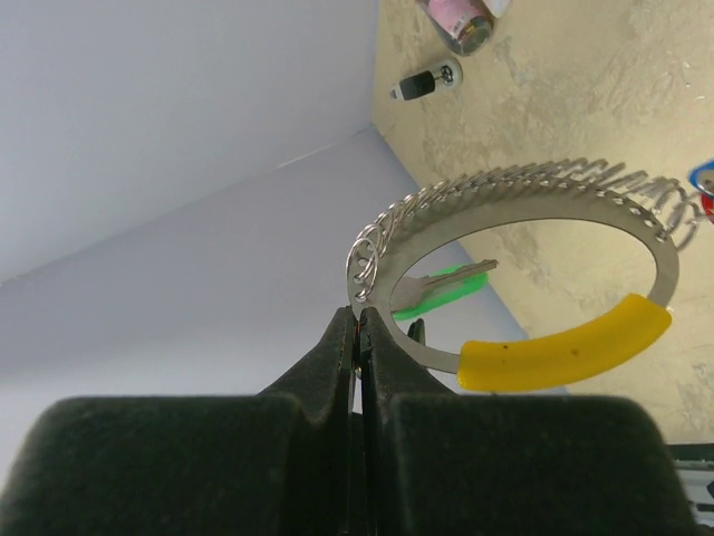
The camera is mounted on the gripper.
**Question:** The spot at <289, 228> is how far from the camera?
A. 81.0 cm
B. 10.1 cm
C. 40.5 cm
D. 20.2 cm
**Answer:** A.

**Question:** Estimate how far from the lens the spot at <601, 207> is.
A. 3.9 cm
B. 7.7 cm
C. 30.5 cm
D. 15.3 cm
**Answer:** D.

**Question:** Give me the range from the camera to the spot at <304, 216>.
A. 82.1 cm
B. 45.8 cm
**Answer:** A.

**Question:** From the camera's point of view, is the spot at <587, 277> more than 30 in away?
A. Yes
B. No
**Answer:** B.

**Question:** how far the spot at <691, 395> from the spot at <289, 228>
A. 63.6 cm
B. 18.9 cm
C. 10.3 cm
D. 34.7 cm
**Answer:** A.

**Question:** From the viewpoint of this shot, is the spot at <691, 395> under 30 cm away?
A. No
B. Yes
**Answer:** A.

